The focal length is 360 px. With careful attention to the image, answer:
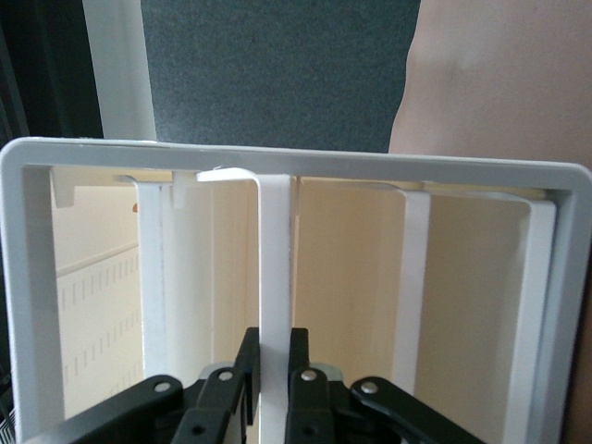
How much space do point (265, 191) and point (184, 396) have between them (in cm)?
8.0

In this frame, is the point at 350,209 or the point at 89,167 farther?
the point at 350,209

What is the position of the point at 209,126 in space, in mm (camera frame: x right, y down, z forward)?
(-679, -758, 2720)

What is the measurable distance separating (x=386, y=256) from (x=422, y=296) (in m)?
0.039

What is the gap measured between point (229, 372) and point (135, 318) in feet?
0.717

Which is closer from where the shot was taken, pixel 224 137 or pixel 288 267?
pixel 288 267

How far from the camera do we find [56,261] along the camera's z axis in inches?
7.88

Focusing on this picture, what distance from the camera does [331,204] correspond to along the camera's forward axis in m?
0.207

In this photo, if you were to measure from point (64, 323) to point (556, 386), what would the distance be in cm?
27.6

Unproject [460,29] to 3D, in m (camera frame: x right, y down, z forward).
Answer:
(0.161, -0.197, 0.355)

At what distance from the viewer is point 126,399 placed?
104mm

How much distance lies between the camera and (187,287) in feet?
0.680

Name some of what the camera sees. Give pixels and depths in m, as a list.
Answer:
- thin white handle [275,296]: 0.145 m

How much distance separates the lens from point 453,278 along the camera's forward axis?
0.681ft

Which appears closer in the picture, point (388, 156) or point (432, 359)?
point (388, 156)

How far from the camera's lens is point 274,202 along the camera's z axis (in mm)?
148

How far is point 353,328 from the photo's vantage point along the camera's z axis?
9.20 inches

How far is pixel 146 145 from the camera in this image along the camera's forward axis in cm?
16.8
